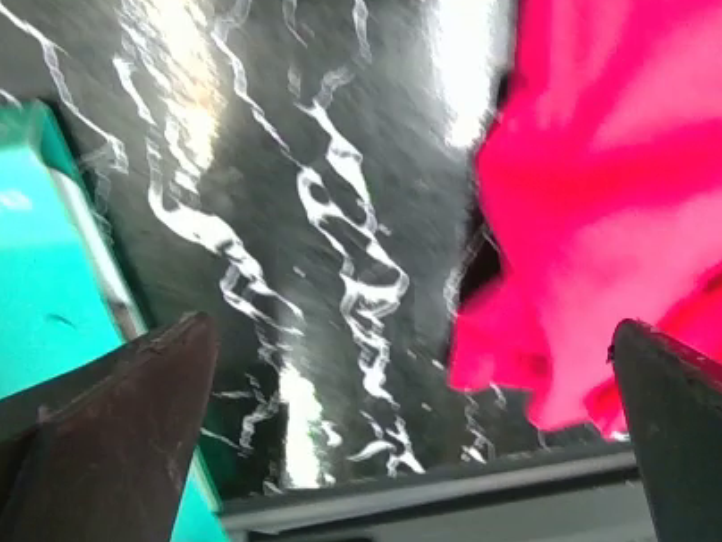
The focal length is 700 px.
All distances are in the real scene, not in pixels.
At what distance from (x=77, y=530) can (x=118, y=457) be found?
0.01 m

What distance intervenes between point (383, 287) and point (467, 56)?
0.11 meters

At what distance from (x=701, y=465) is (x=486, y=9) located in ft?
0.56

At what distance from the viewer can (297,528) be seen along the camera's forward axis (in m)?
0.41

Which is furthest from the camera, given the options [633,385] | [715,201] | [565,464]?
[565,464]

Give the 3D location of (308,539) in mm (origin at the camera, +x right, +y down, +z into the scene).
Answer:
(-30, 155, 414)

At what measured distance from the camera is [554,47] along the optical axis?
0.23 metres

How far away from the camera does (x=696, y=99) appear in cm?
24.4

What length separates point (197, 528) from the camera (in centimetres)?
37.5

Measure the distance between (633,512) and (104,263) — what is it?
0.34m

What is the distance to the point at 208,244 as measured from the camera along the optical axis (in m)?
0.28

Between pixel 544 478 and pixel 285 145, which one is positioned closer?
pixel 285 145

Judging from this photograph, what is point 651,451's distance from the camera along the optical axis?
0.12m

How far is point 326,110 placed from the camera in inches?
9.70

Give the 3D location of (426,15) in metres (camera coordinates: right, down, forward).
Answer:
(0.022, -0.085, 0.227)

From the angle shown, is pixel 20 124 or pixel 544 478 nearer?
pixel 20 124

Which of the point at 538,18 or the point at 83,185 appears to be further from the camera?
the point at 83,185

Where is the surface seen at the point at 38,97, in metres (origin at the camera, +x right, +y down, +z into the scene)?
(-0.106, -0.058, 0.237)

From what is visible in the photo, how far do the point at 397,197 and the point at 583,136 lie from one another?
74 mm

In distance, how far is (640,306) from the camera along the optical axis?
0.28 metres

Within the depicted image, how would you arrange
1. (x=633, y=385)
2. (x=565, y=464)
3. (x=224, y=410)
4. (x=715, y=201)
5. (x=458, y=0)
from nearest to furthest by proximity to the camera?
(x=633, y=385)
(x=458, y=0)
(x=715, y=201)
(x=224, y=410)
(x=565, y=464)

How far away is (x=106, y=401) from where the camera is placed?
103 millimetres

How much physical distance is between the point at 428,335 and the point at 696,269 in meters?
0.12
